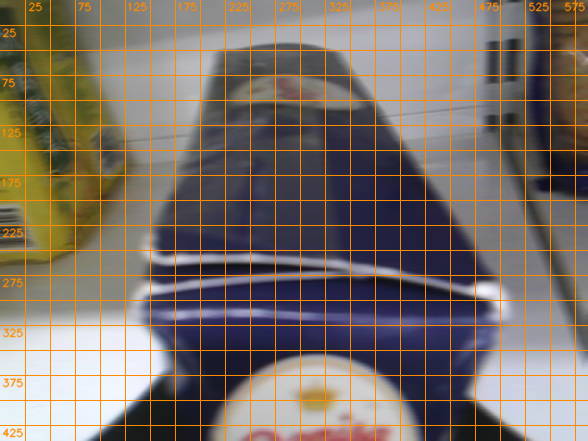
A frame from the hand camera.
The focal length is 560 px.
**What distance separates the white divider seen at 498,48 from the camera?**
35.9 cm

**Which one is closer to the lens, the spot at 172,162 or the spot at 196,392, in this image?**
the spot at 196,392

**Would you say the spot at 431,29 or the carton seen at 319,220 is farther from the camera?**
the spot at 431,29

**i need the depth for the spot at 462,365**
6.5 cm

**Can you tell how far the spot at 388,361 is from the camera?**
6.5 cm

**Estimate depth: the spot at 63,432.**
22.5 cm

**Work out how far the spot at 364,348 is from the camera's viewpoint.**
6.4 cm

